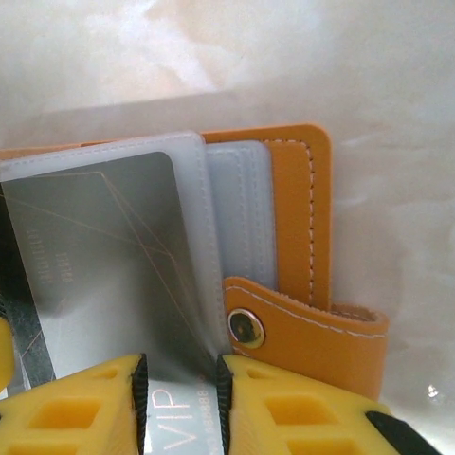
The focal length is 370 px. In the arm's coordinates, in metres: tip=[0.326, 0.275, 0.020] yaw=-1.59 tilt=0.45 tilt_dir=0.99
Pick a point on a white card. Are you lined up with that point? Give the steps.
White card: at (179, 431)
Where the gripper would land: (186, 368)
Gap right in the image: about -0.003 m
Gap up in the image: about -0.021 m
Image right, in the arm's axes = (cos(yaw), sin(yaw)) = (cos(-1.59), sin(-1.59)) = (-0.019, -1.000)
Image up, in the arm's axes = (-sin(yaw), cos(yaw)) = (1.000, -0.019)
Move = gap right * image right + gap up * image up = -0.003 * (-0.019, -1.000) + (-0.021) * (1.000, -0.019) = (-0.021, 0.003) m
Goal = tip + move = (0.326, 0.275) + (-0.021, 0.003) = (0.305, 0.278) m
Distance to move = sqrt((-0.021)^2 + 0.003^2) = 0.021 m
Lined up (within 0.02 m)? 0.021 >= 0.02, so no
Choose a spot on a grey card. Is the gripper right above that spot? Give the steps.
Grey card: at (106, 256)
Where the gripper would land: (186, 368)
Gap right in the image: about -0.020 m
Gap up in the image: about 0.029 m
Image right, in the arm's axes = (cos(yaw), sin(yaw)) = (cos(-1.59), sin(-1.59)) = (-0.019, -1.000)
Image up, in the arm's axes = (-sin(yaw), cos(yaw)) = (1.000, -0.019)
Move = gap right * image right + gap up * image up = -0.020 * (-0.019, -1.000) + 0.029 * (1.000, -0.019) = (0.029, 0.019) m
Goal = tip + move = (0.326, 0.275) + (0.029, 0.019) = (0.355, 0.294) m
Distance to move = sqrt(0.029^2 + 0.019^2) = 0.035 m
Lined up (within 0.02 m)? 0.035 >= 0.02, so no
